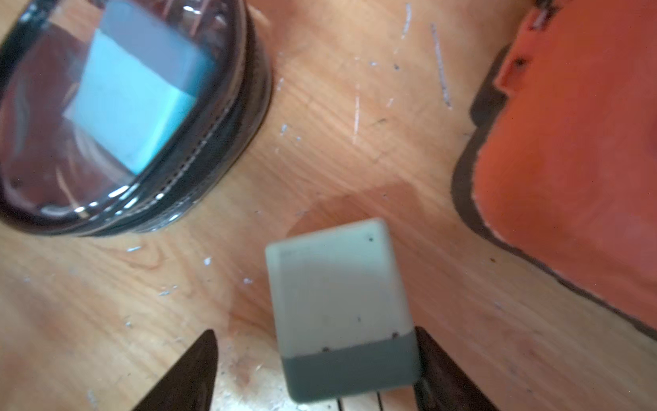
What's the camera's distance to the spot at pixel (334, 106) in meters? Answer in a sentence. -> The z-distance from the camera to the spot at pixel (334, 106) is 0.109m.
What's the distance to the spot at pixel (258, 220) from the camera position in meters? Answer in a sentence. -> Judging by eye, the spot at pixel (258, 220) is 0.109m from the camera.
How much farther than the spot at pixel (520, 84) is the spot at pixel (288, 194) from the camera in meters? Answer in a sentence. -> The spot at pixel (288, 194) sits deeper in the scene than the spot at pixel (520, 84), by 0.038m.
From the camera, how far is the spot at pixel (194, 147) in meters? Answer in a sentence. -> The camera depth at the spot at pixel (194, 147) is 0.081m.
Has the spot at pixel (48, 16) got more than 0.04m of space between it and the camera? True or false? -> true
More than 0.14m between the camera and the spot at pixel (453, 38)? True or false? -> false
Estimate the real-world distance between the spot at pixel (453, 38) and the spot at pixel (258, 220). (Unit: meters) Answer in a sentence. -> The spot at pixel (453, 38) and the spot at pixel (258, 220) sit about 0.104m from each other.
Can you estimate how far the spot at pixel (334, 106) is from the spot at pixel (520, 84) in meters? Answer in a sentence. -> In the real scene, the spot at pixel (520, 84) and the spot at pixel (334, 106) are separated by 0.061m, point to point.
